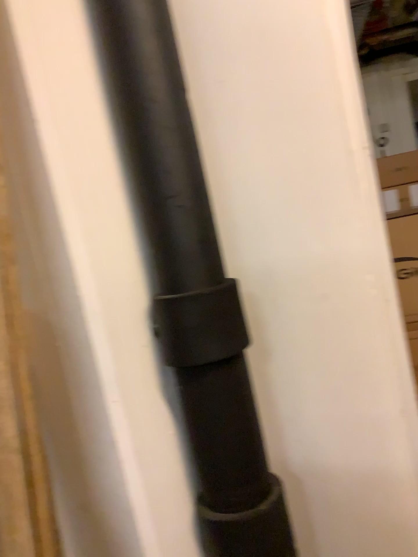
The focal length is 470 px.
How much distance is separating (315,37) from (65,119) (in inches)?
21.8

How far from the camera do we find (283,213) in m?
1.10

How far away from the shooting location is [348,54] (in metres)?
1.06

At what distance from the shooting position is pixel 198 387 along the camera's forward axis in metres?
0.96

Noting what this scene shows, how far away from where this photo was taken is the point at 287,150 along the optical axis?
3.49 feet

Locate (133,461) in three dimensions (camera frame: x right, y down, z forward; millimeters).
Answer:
(-151, 380, 938)

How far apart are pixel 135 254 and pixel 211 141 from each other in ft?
1.17

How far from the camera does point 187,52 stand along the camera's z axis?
1.12 metres

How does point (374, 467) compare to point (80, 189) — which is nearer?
point (80, 189)

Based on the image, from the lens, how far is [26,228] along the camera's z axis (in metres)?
0.94

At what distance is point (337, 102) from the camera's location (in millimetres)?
1023

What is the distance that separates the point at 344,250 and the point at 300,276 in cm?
12

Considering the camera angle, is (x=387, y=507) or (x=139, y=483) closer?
(x=139, y=483)

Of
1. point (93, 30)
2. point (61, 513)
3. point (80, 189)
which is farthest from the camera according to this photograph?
point (61, 513)

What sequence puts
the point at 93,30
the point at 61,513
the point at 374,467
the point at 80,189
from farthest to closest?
1. the point at 374,467
2. the point at 61,513
3. the point at 93,30
4. the point at 80,189

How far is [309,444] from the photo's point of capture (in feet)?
4.00

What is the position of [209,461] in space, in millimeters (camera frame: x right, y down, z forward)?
(2, 399, 985)

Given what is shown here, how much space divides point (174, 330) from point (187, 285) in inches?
3.8

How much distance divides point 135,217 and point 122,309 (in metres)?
0.20

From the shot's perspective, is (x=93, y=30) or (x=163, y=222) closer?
(x=163, y=222)

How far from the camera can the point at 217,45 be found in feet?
3.57

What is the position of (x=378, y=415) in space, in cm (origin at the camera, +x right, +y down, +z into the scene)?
(40, 34, 110)

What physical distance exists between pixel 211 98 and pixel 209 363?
63 cm
